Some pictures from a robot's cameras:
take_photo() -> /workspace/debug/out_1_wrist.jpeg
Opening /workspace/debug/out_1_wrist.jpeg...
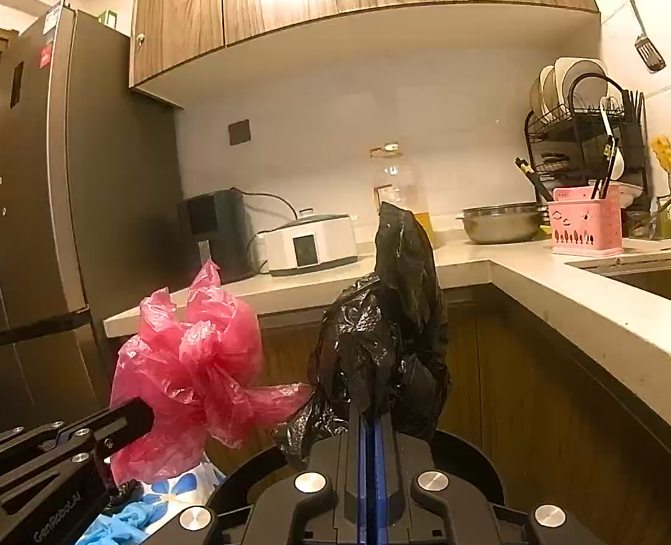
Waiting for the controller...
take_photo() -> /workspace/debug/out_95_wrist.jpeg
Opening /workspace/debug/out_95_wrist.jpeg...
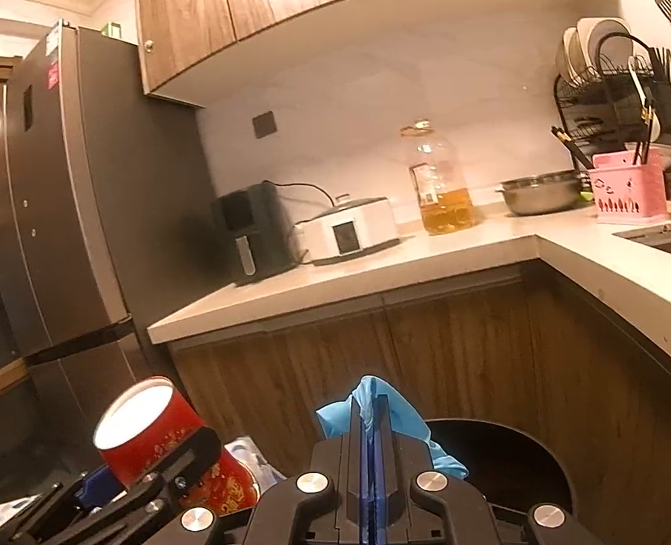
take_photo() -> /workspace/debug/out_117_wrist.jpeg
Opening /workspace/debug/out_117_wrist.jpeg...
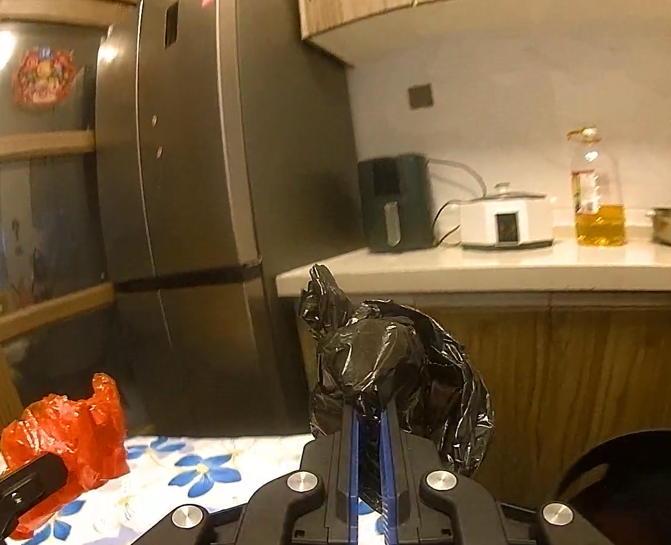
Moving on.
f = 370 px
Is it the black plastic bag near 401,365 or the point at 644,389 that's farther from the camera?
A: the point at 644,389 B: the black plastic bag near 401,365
A
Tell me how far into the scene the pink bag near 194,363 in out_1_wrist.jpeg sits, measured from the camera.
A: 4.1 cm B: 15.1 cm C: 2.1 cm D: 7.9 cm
B
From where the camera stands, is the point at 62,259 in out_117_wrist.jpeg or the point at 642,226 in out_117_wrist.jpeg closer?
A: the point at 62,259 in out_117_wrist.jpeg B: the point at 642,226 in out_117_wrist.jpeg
B
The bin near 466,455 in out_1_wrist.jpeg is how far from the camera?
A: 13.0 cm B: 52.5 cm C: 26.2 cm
C
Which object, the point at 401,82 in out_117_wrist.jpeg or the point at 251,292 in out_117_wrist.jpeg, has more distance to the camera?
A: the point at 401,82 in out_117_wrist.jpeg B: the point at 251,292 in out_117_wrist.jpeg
A
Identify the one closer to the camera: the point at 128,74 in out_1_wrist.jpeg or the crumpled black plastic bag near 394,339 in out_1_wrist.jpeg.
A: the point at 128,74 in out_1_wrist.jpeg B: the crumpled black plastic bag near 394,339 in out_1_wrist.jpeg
B
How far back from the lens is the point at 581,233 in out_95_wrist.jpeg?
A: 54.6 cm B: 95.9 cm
A
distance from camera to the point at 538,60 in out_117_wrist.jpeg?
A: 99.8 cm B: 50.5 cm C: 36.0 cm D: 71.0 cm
A
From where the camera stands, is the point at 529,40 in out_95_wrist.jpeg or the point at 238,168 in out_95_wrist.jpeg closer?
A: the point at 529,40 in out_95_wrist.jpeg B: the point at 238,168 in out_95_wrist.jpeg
A
